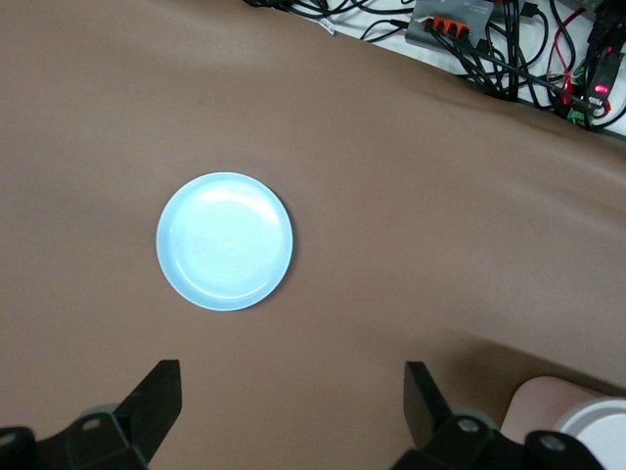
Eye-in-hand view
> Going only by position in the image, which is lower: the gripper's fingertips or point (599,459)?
Point (599,459).
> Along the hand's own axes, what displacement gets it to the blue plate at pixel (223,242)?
11.7cm to the left, 2.7cm up, 35.8cm forward.
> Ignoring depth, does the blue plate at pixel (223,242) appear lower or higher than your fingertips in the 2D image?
Higher.
